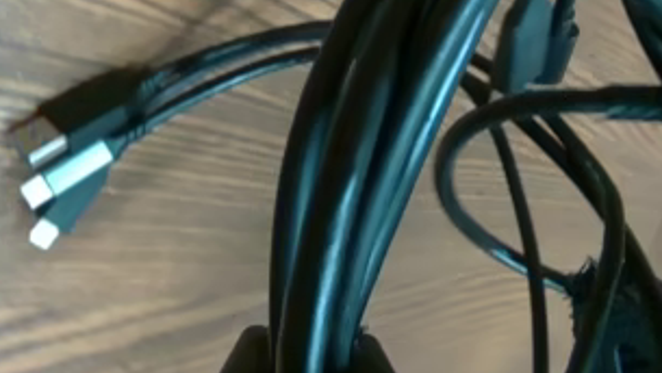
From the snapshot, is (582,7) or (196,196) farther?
(582,7)

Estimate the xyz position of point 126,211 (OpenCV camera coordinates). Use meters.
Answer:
(-0.074, 0.009, 0.256)

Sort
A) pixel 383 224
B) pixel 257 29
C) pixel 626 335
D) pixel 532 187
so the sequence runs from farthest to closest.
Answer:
pixel 532 187 > pixel 257 29 > pixel 626 335 > pixel 383 224

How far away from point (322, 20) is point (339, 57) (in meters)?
0.203

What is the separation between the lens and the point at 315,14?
279 millimetres

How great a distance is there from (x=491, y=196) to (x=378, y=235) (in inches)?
15.85

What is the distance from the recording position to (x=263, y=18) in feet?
0.858

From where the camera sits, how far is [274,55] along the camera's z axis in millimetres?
265

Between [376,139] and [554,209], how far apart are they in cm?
50.9

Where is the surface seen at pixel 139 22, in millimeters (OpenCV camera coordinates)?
(-62, -53, 223)

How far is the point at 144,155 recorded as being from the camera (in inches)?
9.84

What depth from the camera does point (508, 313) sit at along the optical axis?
595 millimetres

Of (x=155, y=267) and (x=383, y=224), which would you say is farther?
(x=155, y=267)

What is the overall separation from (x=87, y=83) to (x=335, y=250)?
0.167 metres

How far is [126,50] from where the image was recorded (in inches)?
8.86

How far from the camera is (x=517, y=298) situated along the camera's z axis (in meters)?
0.593

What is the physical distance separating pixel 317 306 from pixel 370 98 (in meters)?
0.024

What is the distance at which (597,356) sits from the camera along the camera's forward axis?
7.58 inches

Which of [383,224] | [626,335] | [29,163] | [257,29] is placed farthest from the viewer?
[257,29]

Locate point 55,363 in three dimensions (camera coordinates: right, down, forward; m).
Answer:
(-0.101, 0.064, 0.264)

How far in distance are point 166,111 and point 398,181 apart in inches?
6.77

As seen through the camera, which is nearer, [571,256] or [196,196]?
[196,196]

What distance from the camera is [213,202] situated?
287mm
